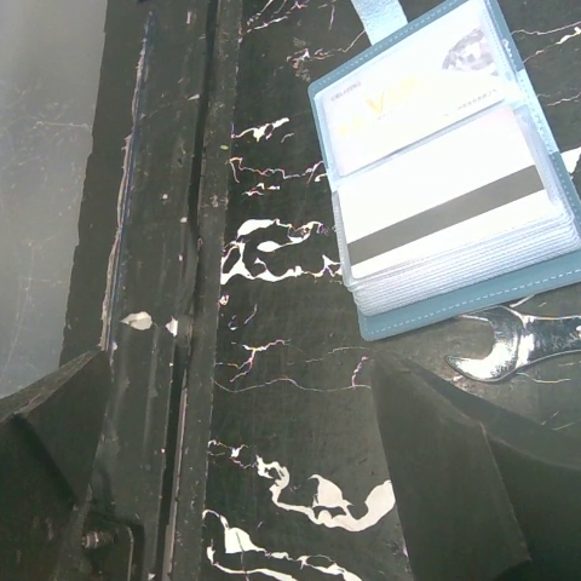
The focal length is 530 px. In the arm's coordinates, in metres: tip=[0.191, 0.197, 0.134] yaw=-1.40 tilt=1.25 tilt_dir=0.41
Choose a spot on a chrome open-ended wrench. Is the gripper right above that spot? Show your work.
Chrome open-ended wrench: at (533, 338)
Going straight down, the gripper lands at: (393, 398)
Offset right in the image ≈ 0.063 m
Offset up in the image ≈ 0.020 m
Image right, in the arm's axes = (cos(yaw), sin(yaw)) = (cos(-1.40), sin(-1.40)) = (0.170, -0.985)
Image up, in the arm's axes = (-sin(yaw), cos(yaw)) = (0.985, 0.170)
Move = offset right * image right + offset up * image up = 0.063 * (0.170, -0.985) + 0.020 * (0.985, 0.170) = (0.030, -0.059) m
Target = tip + move = (0.191, 0.197) + (0.030, -0.059) = (0.221, 0.138) m
Distance to move = sqrt(0.030^2 + (-0.059)^2) = 0.066 m
Lined up (within 0.02 m)? 0.066 >= 0.02, so no
